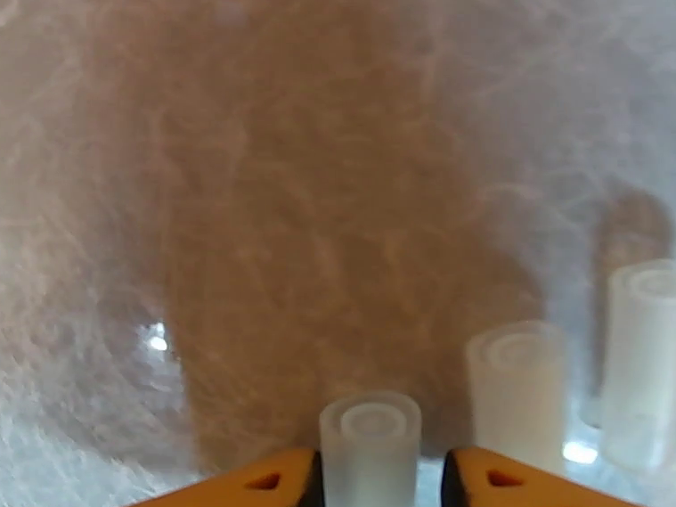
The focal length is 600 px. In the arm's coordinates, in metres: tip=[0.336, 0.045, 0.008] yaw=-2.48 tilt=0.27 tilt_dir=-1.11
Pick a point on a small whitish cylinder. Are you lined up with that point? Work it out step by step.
Small whitish cylinder: at (516, 363)
Spot straight below the gripper: (338, 443)
Error right in the image ≈ 0.026 m
Error up in the image ≈ 0.016 m
Image right, in the arm's axes = (cos(yaw), sin(yaw)) = (cos(-2.48), sin(-2.48)) = (-0.789, -0.614)
Image up, in the arm's axes = (-sin(yaw), cos(yaw)) = (0.614, -0.789)
Move = error right × image right + error up × image up = 0.026 × (-0.789, -0.614) + 0.016 × (0.614, -0.789) = (-0.011, -0.029) m
Target = tip + move = (0.336, 0.045) + (-0.011, -0.029) = (0.325, 0.016) m
Distance to move = √((-0.011)² + (-0.029)²) = 0.031 m
Lined up (within 0.02 m)? 0.031 ≥ 0.02, so no
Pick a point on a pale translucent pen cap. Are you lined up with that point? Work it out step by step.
Pale translucent pen cap: at (654, 299)
Spot straight below the gripper: (338, 443)
Error right in the image ≈ 0.049 m
Error up in the image ≈ 0.027 m
Image right, in the arm's axes = (cos(yaw), sin(yaw)) = (cos(-2.48), sin(-2.48)) = (-0.789, -0.614)
Image up, in the arm's axes = (-sin(yaw), cos(yaw)) = (0.614, -0.789)
Move = error right × image right + error up × image up = 0.049 × (-0.789, -0.614) + 0.027 × (0.614, -0.789) = (-0.022, -0.051) m
Target = tip + move = (0.336, 0.045) + (-0.022, -0.051) = (0.314, -0.006) m
Distance to move = √((-0.022)² + (-0.051)²) = 0.056 m
Lined up (within 0.02 m)? 0.056 ≥ 0.02, so no
